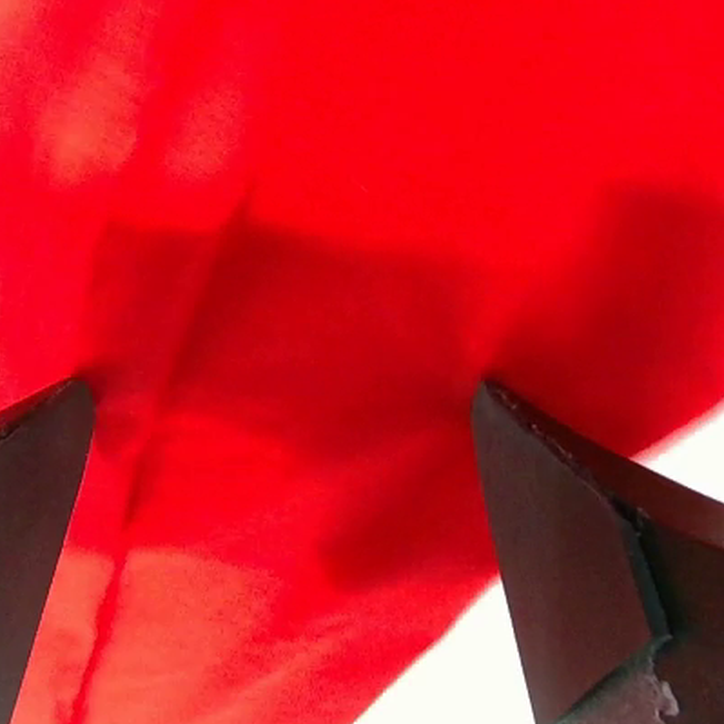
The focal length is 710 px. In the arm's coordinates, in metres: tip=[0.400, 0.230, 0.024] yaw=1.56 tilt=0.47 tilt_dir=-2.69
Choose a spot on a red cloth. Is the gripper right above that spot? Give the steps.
Red cloth: at (287, 155)
Going straight down, the gripper lands at: (280, 398)
Gap right in the picture ≈ 0.001 m
Gap up in the picture ≈ 0.051 m
Picture right, in the arm's axes = (cos(yaw), sin(yaw)) = (cos(1.56), sin(1.56)) = (0.011, 1.000)
Picture up, in the arm's axes = (-sin(yaw), cos(yaw)) = (-1.000, 0.011)
Move = gap right × picture right + gap up × picture up = 0.001 × (0.011, 1.000) + 0.051 × (-1.000, 0.011) = (-0.051, 0.002) m
Target = tip + move = (0.400, 0.230) + (-0.051, 0.002) = (0.349, 0.232) m
Distance to move = √((-0.051)² + 0.002²) = 0.051 m
Lined up (within 0.02 m)? 0.051 ≥ 0.02, so no
